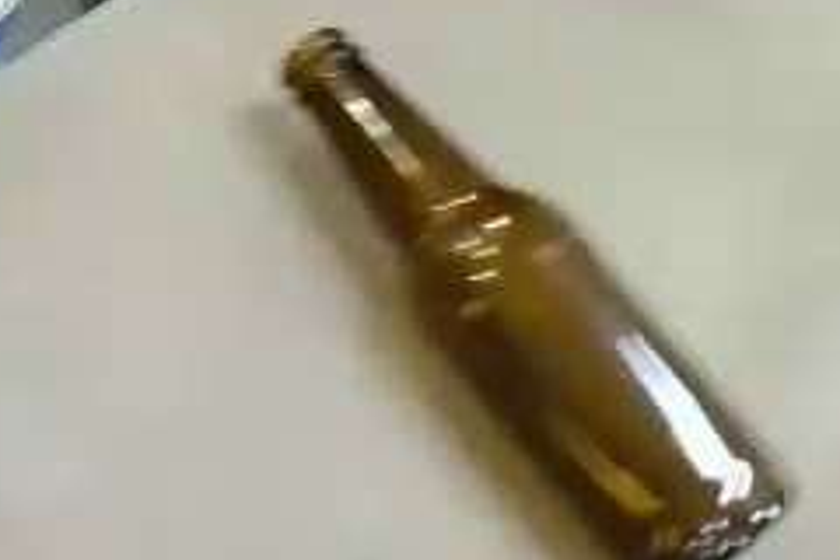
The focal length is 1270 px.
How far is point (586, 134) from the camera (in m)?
0.462
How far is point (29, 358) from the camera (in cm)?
31.1
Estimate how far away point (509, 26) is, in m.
0.481
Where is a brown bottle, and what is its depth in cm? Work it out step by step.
Pixel: (558, 348)
Opposite edges: (305, 42), (729, 555)
Span in pixels = sqrt((729 - 305)^2 + (555 - 42)^2) = 666 px
Real span: about 18.8 cm
Distance = focal length * real span / span in pixels = 1270 * 18.8 / 666 = 35.8 cm
